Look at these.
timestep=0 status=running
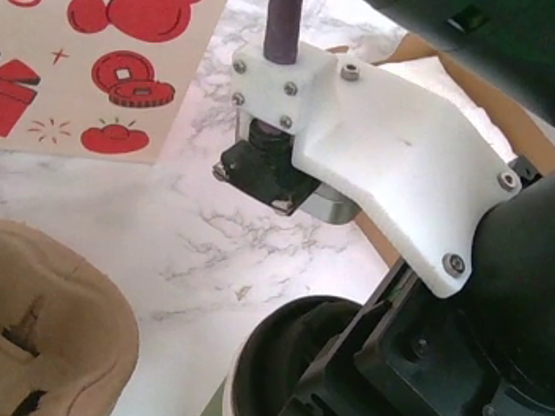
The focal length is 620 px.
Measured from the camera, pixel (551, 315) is 5.2 in away.
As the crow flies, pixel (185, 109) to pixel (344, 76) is 11.9 in.
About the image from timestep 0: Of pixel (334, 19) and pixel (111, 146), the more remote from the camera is pixel (334, 19).
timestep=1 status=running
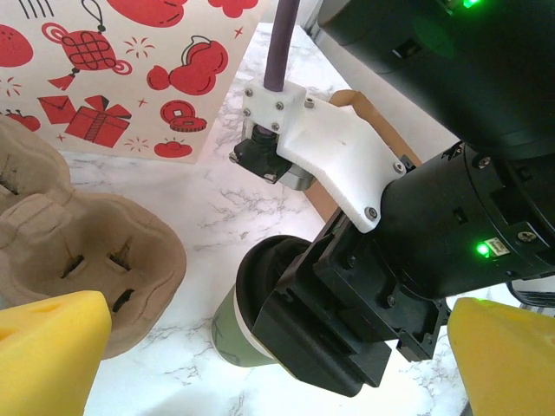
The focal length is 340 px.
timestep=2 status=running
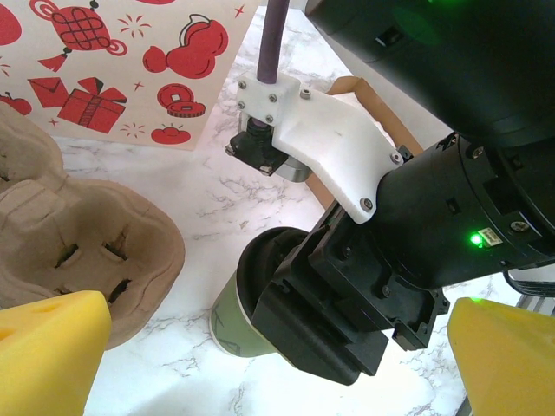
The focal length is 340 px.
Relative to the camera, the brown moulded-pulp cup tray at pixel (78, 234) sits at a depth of 10.1 in.
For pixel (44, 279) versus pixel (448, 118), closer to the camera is pixel (448, 118).
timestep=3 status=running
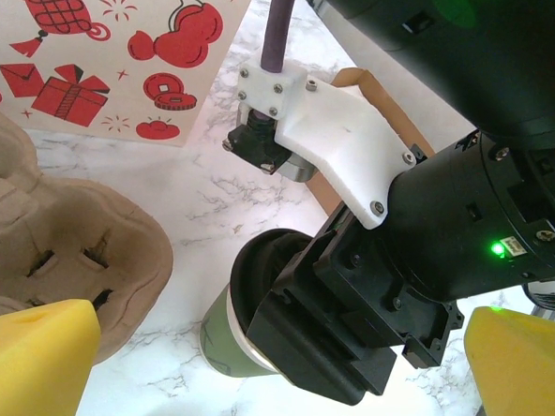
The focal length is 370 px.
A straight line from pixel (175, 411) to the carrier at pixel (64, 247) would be 5.7 in long.
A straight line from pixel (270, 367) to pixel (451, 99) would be 7.2 in long.
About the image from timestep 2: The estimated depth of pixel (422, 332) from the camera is 5.4 in.
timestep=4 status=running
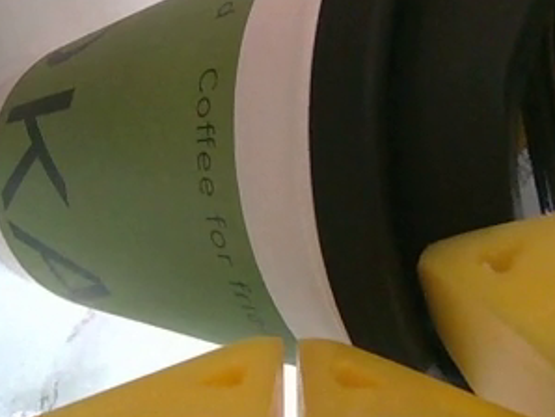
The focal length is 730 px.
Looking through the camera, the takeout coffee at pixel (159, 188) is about 4.6 in away.
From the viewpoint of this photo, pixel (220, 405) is 2.9 in away.
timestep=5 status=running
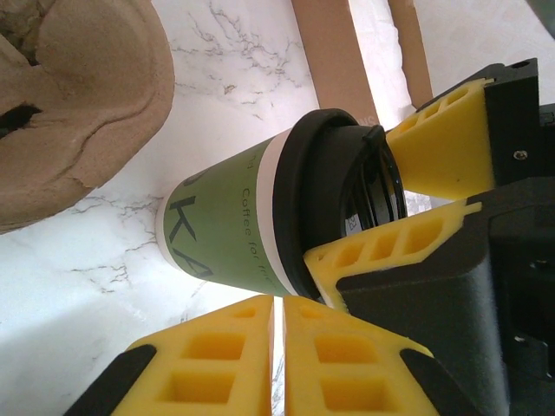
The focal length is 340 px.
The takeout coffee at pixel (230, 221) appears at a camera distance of 5.6 in.
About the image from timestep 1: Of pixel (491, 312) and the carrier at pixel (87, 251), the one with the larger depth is the carrier at pixel (87, 251).
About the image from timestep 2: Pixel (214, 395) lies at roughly 11.2 in from the camera.
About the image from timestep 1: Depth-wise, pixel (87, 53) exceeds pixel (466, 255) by 5.9 in.
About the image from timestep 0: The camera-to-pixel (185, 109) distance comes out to 18.4 in.
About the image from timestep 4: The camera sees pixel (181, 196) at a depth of 4.5 in.
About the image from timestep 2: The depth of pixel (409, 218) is 5.2 in.
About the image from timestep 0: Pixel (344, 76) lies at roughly 7.1 in from the camera.
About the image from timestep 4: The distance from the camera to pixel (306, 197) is 3.7 in.
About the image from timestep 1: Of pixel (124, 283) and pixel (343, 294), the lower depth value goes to pixel (343, 294).
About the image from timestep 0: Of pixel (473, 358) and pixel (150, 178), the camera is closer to pixel (473, 358).
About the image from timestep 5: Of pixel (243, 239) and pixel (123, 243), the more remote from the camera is pixel (123, 243).
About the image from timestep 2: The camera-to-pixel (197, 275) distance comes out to 13.0 in.
